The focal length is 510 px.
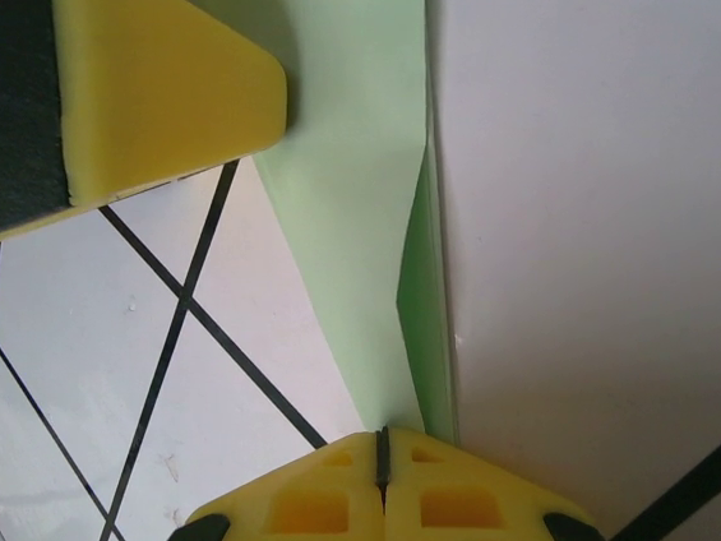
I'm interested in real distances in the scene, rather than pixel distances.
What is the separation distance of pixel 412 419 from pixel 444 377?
0.01 m

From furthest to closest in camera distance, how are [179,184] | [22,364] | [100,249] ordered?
1. [22,364]
2. [100,249]
3. [179,184]

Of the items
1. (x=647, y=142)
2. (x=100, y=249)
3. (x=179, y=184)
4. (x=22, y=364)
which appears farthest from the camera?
(x=22, y=364)

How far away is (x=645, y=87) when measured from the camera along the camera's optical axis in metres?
0.06

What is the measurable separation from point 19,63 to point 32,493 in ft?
0.69

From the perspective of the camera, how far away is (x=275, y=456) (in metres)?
0.12

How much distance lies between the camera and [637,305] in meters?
0.07

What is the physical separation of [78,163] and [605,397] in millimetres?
81

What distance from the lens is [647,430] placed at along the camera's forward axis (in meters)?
0.07

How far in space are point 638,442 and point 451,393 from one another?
2.9 cm

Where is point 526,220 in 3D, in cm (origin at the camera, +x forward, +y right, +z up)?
(7.5, 2.5, 0.8)

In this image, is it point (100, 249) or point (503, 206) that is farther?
point (100, 249)

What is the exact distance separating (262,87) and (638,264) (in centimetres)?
6.7

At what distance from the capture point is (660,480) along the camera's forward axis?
69mm

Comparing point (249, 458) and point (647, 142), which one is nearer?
point (647, 142)

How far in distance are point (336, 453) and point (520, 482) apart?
29mm

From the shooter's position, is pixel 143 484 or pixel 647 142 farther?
pixel 143 484

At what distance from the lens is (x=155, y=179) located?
7.5 centimetres

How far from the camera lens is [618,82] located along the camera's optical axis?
0.07 meters

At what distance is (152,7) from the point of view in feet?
0.23

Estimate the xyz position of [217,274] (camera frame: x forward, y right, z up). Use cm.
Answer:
(11.9, -3.3, -0.1)

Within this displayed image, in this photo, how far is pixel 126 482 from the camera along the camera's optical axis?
161 mm

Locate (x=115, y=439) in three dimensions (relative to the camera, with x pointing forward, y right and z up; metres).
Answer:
(0.161, -0.078, -0.054)
